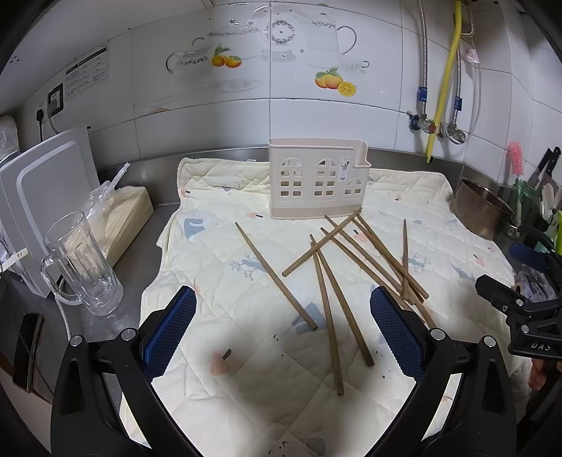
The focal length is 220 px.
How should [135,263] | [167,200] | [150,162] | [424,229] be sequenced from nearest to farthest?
[135,263]
[424,229]
[150,162]
[167,200]

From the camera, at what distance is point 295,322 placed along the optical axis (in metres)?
0.233

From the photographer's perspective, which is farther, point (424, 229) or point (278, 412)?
point (424, 229)

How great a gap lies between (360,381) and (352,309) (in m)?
0.096

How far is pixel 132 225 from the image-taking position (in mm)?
360

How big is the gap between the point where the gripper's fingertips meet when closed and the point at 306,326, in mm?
128

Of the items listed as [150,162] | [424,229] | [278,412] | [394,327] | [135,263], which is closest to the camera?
[394,327]

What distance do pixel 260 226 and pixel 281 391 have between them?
0.281 metres

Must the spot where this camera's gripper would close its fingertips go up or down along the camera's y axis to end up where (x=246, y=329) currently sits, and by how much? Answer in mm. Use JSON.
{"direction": "down", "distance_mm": 81}

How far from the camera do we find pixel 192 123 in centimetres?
42.0

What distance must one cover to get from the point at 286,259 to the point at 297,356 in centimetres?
15.3

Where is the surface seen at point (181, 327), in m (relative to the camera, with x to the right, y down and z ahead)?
(-0.048, 0.047, 0.085)

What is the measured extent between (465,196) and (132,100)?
2.734 feet

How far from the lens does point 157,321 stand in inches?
2.82

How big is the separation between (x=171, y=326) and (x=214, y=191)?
1.364ft

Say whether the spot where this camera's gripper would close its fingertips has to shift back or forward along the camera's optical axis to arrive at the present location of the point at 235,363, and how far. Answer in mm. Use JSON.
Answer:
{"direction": "forward", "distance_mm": 56}

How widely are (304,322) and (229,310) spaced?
9.1cm

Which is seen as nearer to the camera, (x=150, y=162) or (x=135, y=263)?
(x=135, y=263)

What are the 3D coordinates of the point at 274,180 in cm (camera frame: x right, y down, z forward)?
(-1.5, -8.2, 37.4)

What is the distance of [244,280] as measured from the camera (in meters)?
0.286

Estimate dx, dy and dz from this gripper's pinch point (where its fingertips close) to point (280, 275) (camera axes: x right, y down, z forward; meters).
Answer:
(-0.004, 0.032, 0.167)

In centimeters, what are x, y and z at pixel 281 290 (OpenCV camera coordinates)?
(-0.2, 8.2, 27.3)

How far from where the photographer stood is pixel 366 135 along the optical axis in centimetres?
47.9

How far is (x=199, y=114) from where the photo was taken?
0.410 meters

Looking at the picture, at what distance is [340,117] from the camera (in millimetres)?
450

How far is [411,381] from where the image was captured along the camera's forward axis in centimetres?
15.4

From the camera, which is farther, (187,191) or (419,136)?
(419,136)
